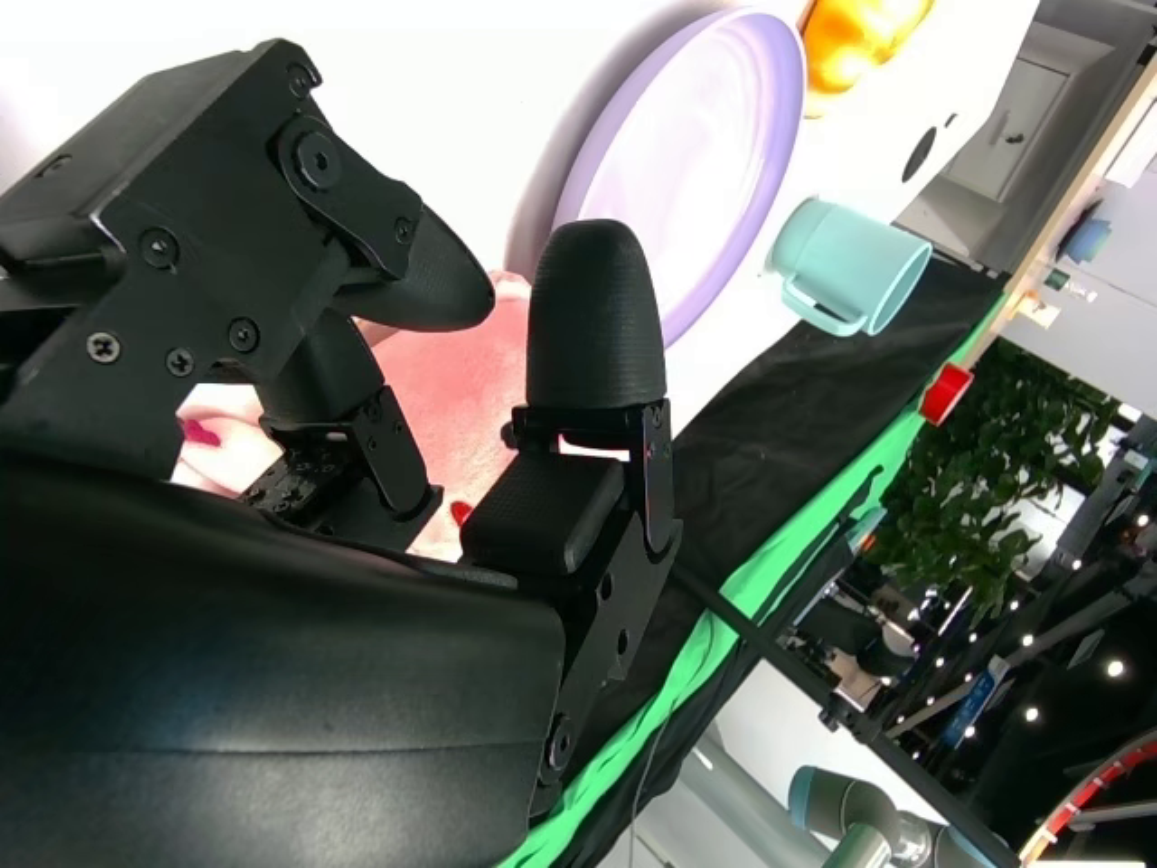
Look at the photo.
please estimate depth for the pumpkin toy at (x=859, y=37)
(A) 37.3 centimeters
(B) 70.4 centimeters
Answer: A
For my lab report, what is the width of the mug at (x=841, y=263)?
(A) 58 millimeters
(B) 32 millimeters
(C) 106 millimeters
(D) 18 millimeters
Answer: C
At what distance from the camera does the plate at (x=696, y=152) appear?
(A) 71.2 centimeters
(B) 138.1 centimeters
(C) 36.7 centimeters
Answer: C
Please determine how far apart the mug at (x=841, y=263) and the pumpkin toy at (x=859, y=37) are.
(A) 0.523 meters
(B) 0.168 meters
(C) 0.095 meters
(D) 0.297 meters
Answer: B
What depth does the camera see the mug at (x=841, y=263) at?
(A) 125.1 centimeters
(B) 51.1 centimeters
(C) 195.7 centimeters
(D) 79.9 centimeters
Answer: B
